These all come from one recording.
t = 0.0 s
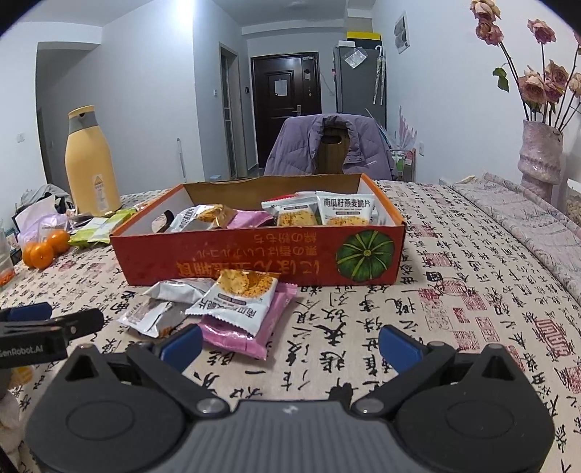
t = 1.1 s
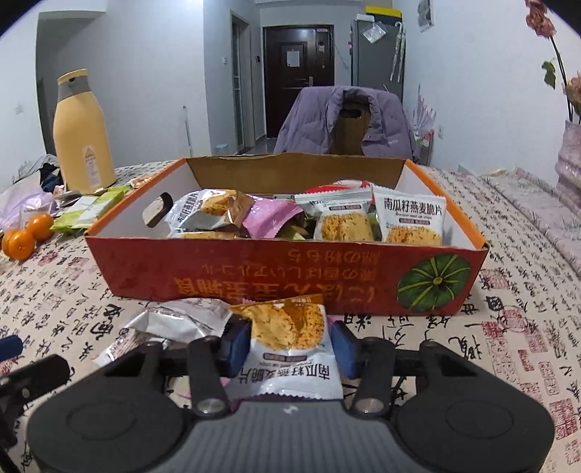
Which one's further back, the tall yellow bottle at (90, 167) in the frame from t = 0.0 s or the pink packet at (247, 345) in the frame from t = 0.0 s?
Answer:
The tall yellow bottle.
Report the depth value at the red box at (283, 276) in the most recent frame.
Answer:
18.5 cm.
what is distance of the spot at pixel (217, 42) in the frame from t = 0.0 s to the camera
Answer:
250.9 cm.
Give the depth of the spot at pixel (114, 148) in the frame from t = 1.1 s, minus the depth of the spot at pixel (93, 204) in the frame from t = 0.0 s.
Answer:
200.3 cm.
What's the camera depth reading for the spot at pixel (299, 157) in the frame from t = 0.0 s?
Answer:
116.5 cm.
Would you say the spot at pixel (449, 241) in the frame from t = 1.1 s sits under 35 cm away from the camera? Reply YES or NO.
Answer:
YES.
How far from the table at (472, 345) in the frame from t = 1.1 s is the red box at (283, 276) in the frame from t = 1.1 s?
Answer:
16.1 cm.
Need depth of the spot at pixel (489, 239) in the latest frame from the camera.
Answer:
30.2 cm.
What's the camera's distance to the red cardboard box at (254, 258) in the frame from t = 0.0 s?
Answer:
26.8 cm.
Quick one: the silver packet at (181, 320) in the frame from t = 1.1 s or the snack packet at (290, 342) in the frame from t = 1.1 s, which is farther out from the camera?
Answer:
The silver packet.
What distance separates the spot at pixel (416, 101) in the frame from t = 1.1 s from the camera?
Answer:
190.5 cm.
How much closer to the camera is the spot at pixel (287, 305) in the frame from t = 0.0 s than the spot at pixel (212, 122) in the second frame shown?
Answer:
224.2 cm.
